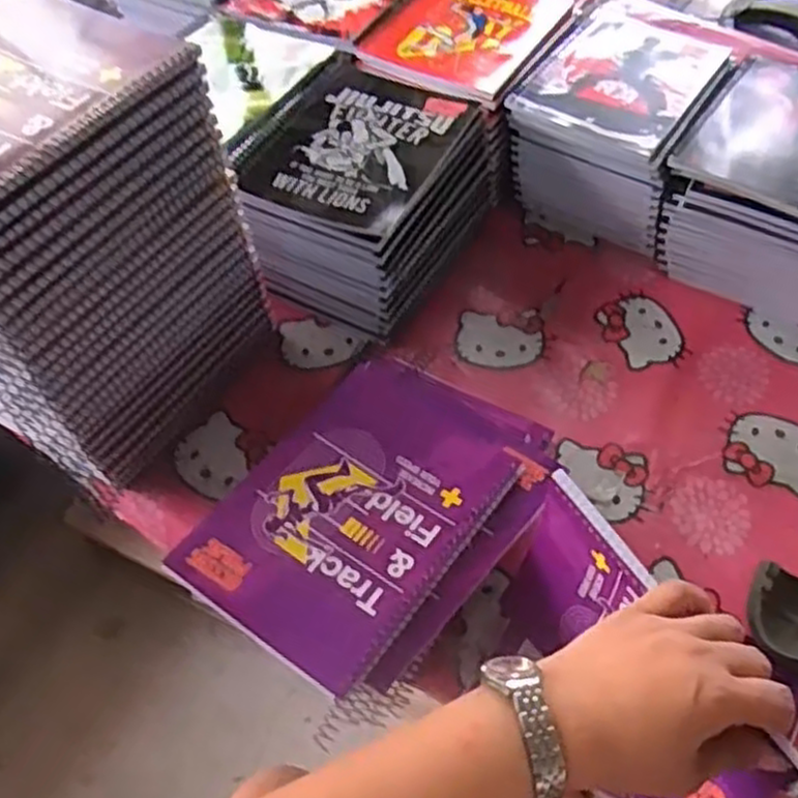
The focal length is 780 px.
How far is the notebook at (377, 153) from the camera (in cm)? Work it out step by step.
Edges: (238, 183), (480, 111)
True size ≈ 22.1 cm
Size in the image = √((480 - 238)² + (183 - 111)²) = 252 px
Distance = focal length × true size / size in the image = 780 × 22.1 / 252 = 68.4 cm
